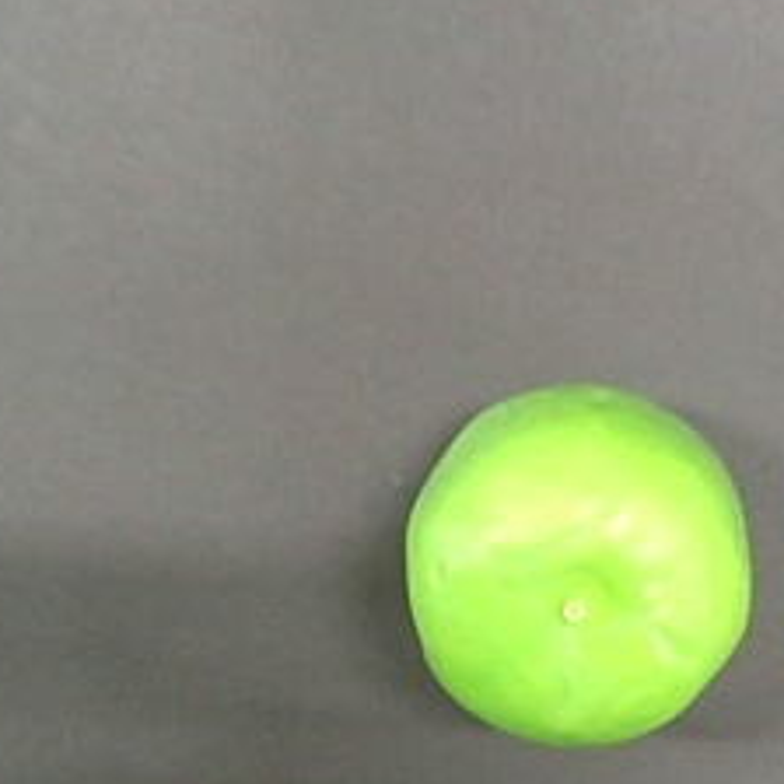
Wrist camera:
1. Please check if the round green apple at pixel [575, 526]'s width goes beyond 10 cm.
No.
